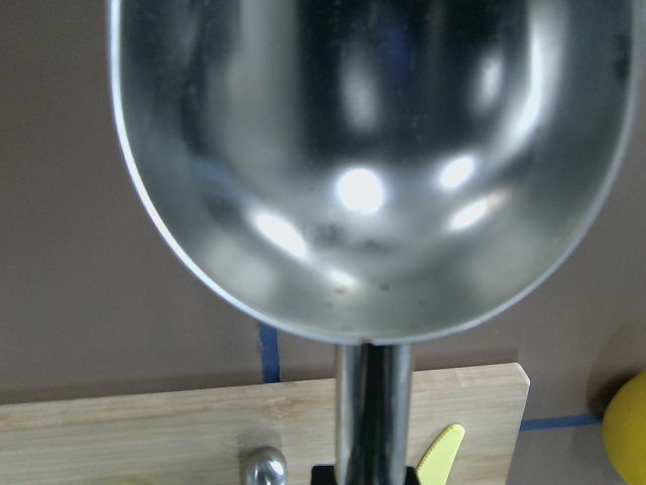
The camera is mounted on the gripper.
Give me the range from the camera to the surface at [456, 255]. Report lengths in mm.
124mm
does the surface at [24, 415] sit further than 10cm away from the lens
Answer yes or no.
Yes
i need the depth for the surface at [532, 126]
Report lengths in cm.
12.7cm
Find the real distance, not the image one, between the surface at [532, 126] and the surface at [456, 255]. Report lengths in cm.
4.1cm
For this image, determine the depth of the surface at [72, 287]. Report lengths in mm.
233mm
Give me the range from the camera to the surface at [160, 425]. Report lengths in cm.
26.1cm
